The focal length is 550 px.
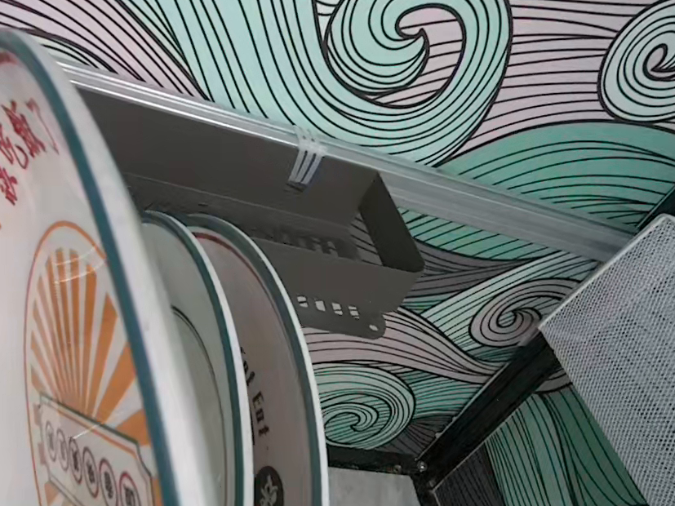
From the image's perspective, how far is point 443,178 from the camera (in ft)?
1.686

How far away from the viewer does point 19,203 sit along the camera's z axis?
6.01 inches

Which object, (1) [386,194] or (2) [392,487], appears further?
(2) [392,487]

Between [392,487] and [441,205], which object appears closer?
[441,205]

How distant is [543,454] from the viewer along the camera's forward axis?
0.712 m

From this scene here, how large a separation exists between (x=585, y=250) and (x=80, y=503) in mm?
555

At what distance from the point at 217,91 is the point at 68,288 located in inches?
12.16

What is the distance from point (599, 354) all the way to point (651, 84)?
0.728 ft

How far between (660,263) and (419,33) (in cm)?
27.9

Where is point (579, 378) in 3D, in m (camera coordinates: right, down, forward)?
(0.215, 0.108, 0.574)

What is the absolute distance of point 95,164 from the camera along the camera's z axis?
0.073 meters

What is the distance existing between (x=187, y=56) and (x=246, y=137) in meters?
0.072

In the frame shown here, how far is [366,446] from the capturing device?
2.624 ft

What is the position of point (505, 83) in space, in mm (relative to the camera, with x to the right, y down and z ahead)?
(130, -130, 491)

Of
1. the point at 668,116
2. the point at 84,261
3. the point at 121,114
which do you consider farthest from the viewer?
the point at 668,116

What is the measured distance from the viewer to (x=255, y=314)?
0.178 m

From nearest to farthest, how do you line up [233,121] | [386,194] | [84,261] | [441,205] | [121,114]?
[84,261], [121,114], [233,121], [386,194], [441,205]

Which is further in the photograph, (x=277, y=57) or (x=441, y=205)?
(x=441, y=205)

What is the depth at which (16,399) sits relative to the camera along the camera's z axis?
0.544 feet

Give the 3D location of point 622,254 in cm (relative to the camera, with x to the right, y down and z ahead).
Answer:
(24.5, 0.0, 56.4)

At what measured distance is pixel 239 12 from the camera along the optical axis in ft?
1.285

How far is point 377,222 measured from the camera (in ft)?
1.484

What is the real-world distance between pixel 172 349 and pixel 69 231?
3.68 inches
